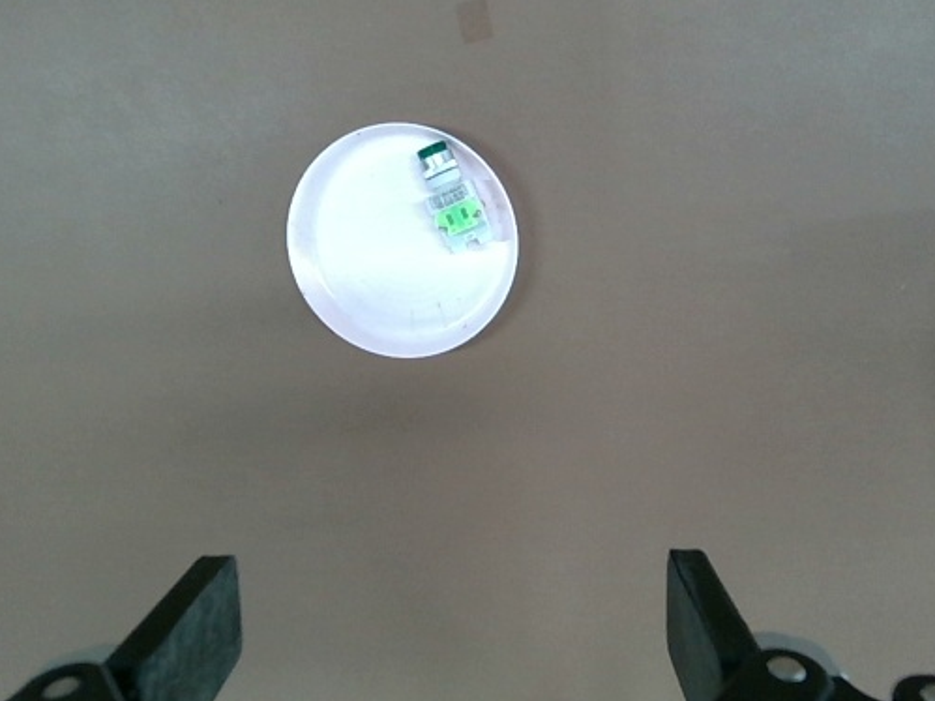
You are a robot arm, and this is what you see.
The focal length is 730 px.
Prompt: Before I pick it up, is the plate wider than 0.1 meters? (yes/no)
Response: yes

Prompt: If I'm looking through this camera, how far away is the plate? Reply in plain English.
Response: 0.591 meters, roughly.

